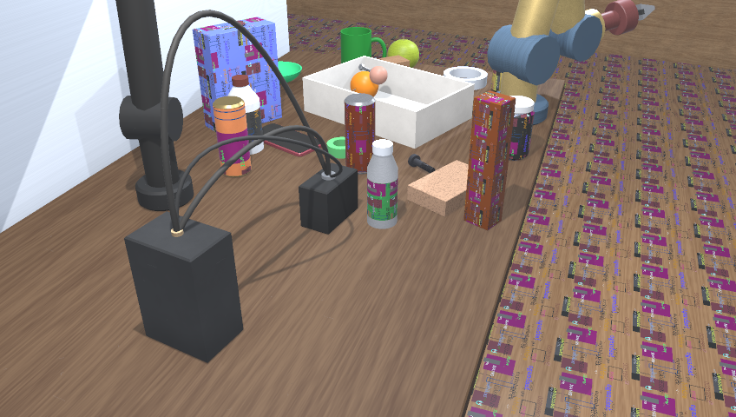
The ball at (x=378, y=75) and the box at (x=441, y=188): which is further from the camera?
the ball
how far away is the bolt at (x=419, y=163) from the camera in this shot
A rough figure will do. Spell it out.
one hundred fifteen centimetres
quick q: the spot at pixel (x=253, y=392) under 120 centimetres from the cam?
yep
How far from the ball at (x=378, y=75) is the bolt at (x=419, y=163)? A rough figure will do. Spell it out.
thirty-two centimetres
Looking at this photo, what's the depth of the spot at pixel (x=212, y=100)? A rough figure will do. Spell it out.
one hundred twenty-seven centimetres
